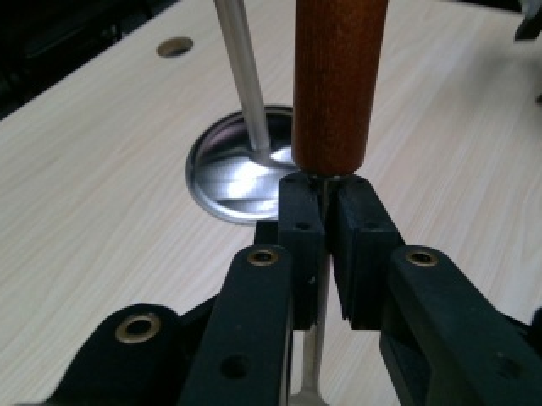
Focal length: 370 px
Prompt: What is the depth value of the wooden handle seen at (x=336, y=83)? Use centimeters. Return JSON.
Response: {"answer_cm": 8.4}

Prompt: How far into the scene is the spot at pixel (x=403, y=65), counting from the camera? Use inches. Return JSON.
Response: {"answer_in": 16.1}

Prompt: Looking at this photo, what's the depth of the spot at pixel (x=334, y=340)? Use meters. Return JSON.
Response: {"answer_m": 0.245}

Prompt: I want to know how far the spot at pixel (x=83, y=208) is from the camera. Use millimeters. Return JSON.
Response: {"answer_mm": 345}

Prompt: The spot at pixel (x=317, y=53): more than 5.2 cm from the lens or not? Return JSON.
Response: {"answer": true}

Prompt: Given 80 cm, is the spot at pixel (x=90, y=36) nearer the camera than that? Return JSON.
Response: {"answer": false}

